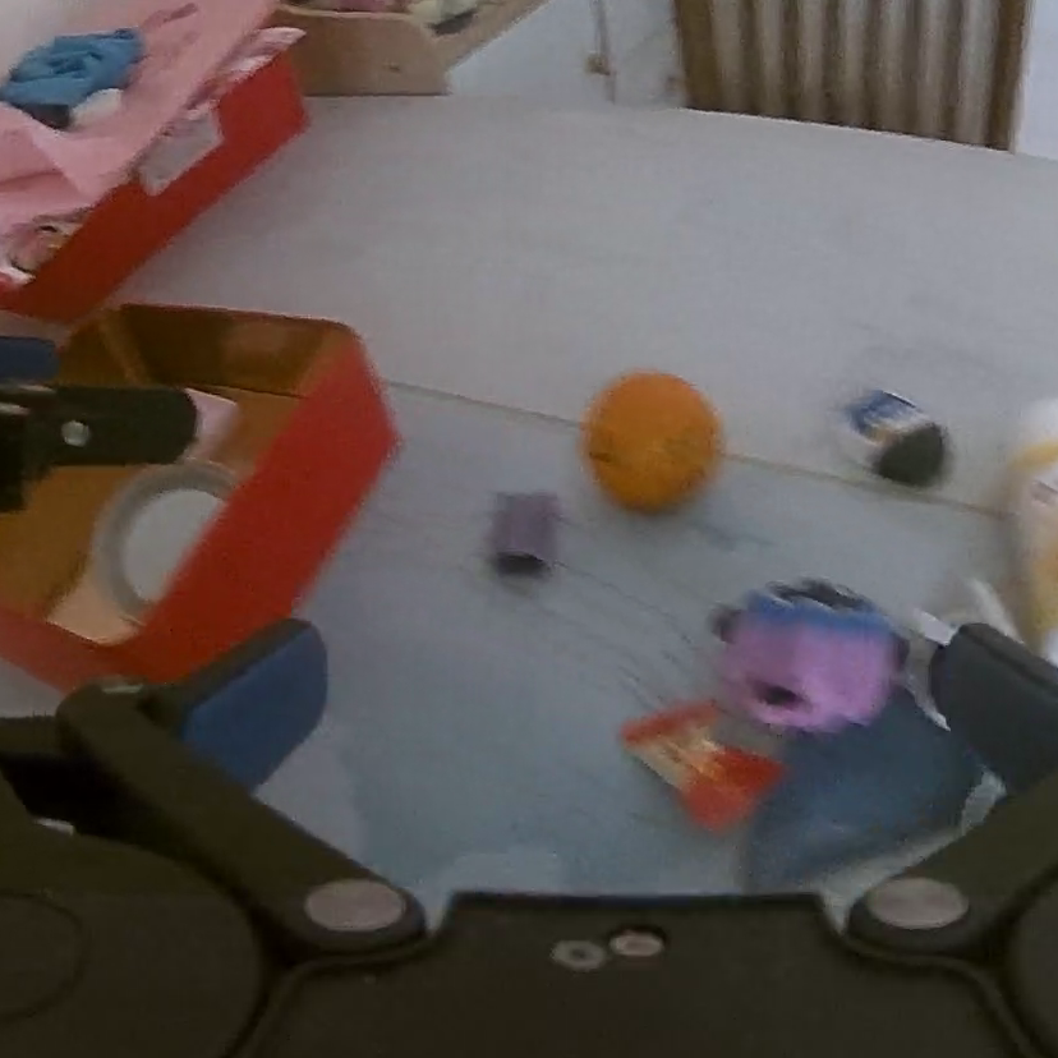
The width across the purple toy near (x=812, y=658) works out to 0.059 m.
